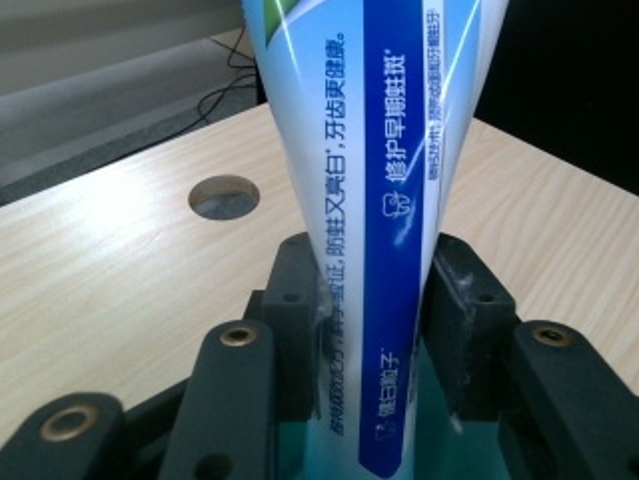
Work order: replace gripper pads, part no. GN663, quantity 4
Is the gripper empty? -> No, it is holding something between its jaws.
Work out how far the surface at column 164, row 247 is from the camera's viewpoint. -> about 27.1 centimeters
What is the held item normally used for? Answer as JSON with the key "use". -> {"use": "cleaning teeth"}
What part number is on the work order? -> Part no. GN663
Okay, the surface at column 634, row 359 versus the surface at column 372, row 445: which one's closer to the camera? -> the surface at column 372, row 445
For this image, is the tube seen at column 376, row 201 less than 10 centimeters away from the camera? (yes/no) -> yes
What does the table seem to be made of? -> It seems to be made of light wood or a wood-look laminate.
I'd like to know the distance between the tube seen at column 376, row 201 and the surface at column 30, row 69. -> about 143.1 centimeters
